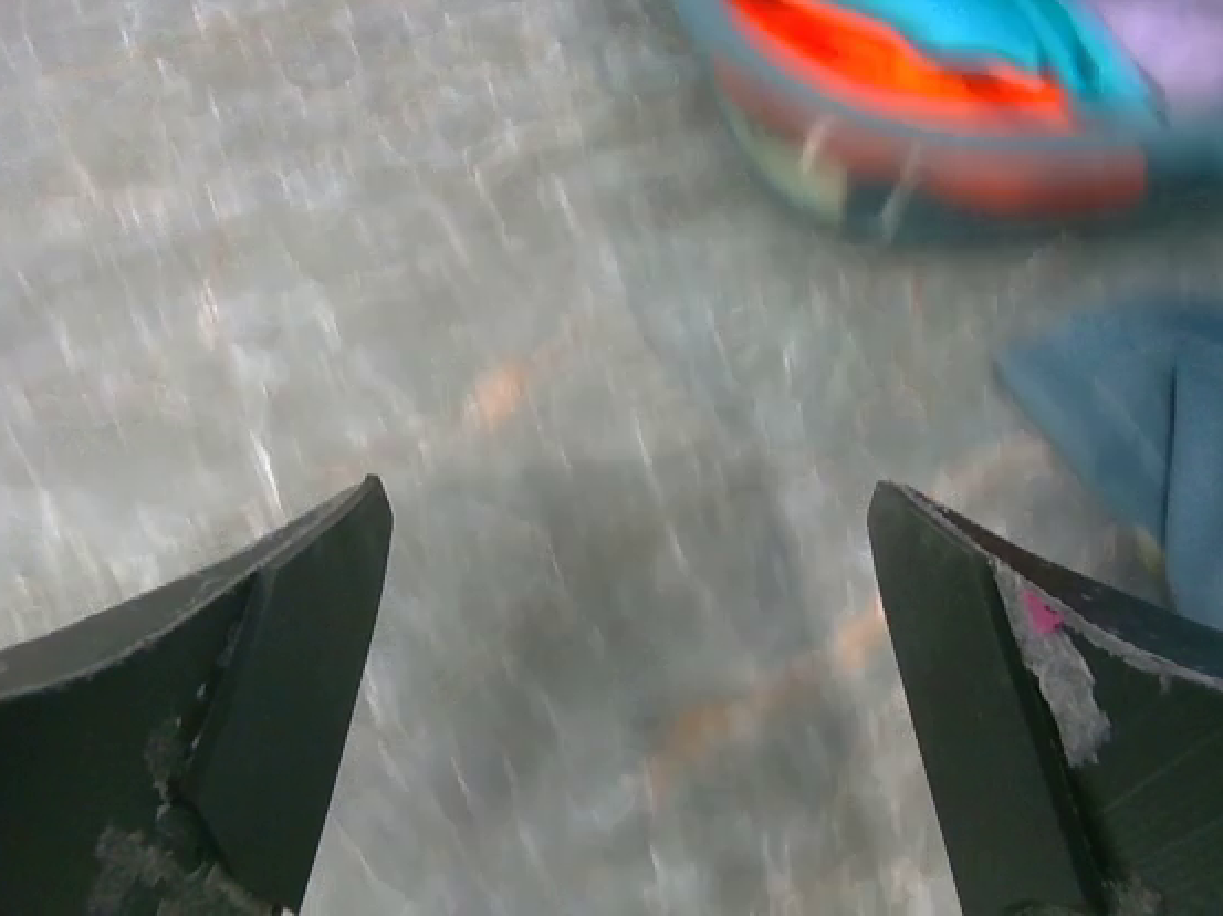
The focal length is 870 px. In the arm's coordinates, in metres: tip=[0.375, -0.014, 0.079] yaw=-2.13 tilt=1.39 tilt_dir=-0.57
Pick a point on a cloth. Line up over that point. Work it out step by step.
Cloth: at (1201, 412)
Where the gripper would land: (623, 615)
Error right in the image ≈ 0.151 m
Error up in the image ≈ 0.049 m
Image right, in the arm's axes = (cos(yaw), sin(yaw)) = (cos(-2.13), sin(-2.13)) = (-0.531, -0.848)
Image up, in the arm's axes = (-sin(yaw), cos(yaw)) = (0.848, -0.531)
Move = error right × image right + error up × image up = 0.151 × (-0.531, -0.848) + 0.049 × (0.848, -0.531) = (-0.039, -0.154) m
Goal = tip + move = (0.375, -0.014) + (-0.039, -0.154) = (0.336, -0.168) m
Length of the move = √((-0.039)² + (-0.154)²) = 0.159 m
Already lined up (within 0.02 m)? 0.159 ≥ 0.02, so no
